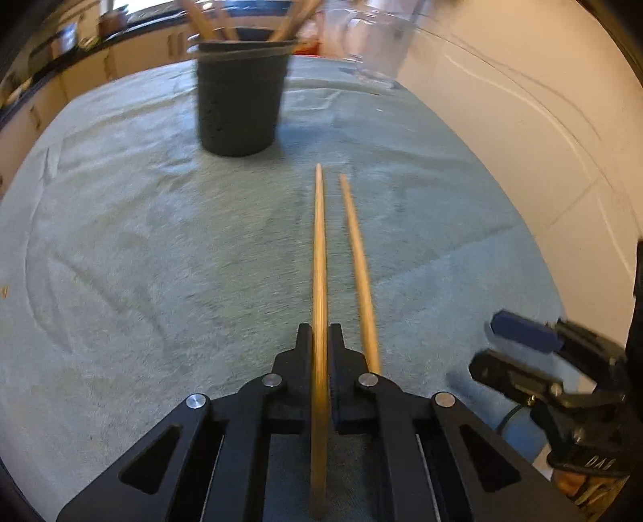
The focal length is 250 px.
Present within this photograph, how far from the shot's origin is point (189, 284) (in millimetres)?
125

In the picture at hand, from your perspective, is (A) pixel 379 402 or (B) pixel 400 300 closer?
(A) pixel 379 402

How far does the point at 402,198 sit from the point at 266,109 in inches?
5.13

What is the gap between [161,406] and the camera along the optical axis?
0.090m

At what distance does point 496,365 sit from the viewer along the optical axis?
89 mm

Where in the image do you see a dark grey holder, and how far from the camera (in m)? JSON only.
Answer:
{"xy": [239, 96], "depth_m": 0.130}

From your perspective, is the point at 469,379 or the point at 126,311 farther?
the point at 469,379

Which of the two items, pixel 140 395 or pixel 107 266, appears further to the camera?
pixel 107 266

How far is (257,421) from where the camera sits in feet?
0.198

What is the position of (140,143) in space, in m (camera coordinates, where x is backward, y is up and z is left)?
(-0.168, 0.118, 0.172)

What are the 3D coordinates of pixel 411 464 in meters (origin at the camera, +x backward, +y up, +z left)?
(-0.043, -0.049, -0.023)

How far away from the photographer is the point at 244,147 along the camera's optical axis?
172 mm

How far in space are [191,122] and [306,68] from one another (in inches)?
9.94

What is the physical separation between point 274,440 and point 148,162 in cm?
22.2

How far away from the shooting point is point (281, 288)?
13.6 cm

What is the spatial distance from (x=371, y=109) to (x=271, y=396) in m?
0.334

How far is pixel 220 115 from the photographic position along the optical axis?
0.139 m

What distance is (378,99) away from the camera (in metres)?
0.301
